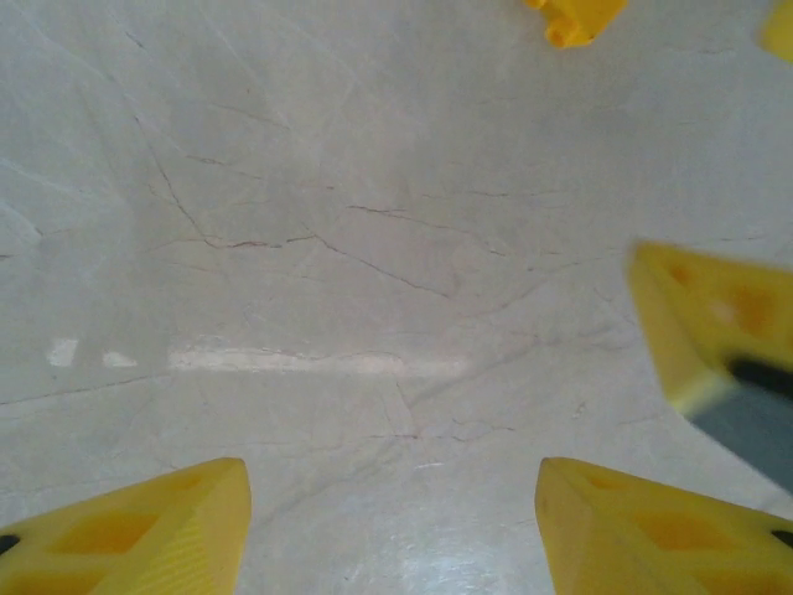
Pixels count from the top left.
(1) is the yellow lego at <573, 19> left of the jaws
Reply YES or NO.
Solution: NO.
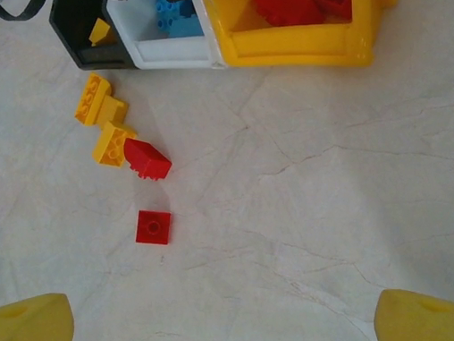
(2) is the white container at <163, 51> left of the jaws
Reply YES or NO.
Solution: YES.
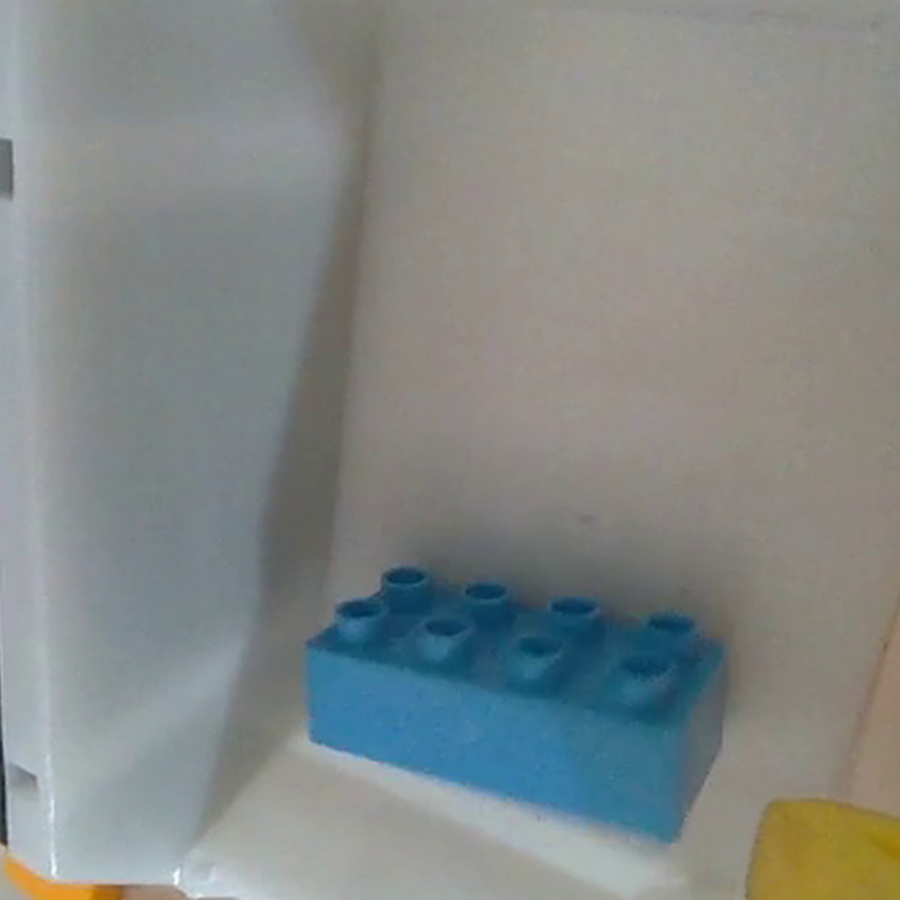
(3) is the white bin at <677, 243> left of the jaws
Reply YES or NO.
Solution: NO.
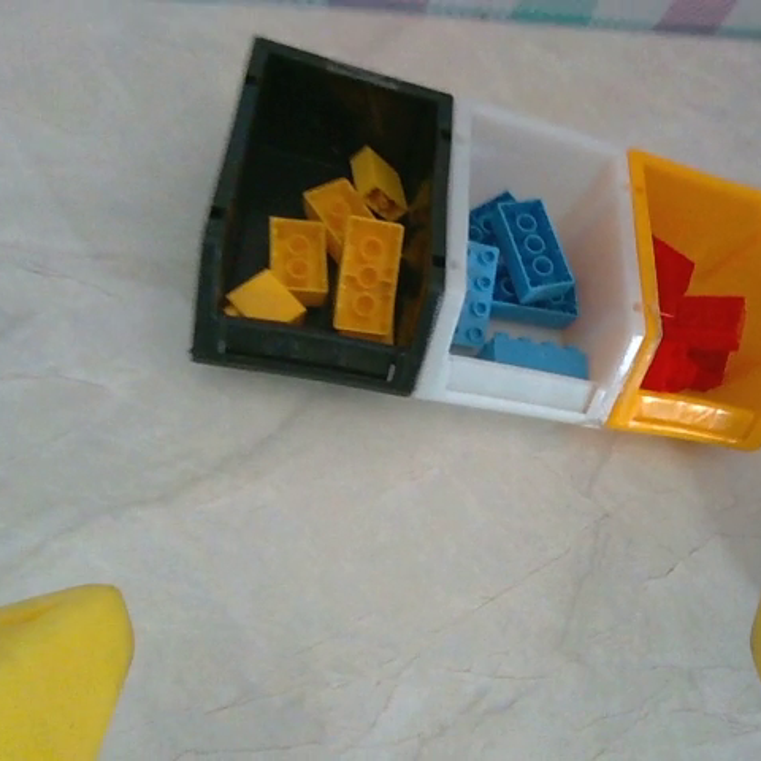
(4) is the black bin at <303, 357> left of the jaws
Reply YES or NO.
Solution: YES.
